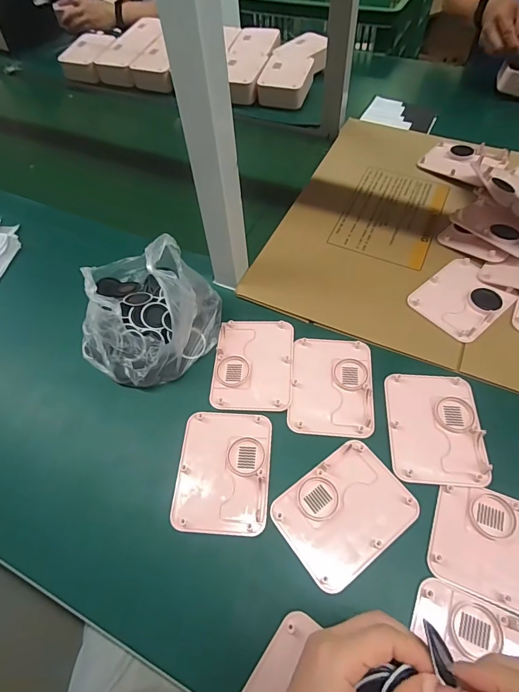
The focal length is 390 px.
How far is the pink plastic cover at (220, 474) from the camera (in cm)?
41.4
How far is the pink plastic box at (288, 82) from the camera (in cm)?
83.2
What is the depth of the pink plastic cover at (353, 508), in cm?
38.6
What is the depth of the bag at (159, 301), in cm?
47.7
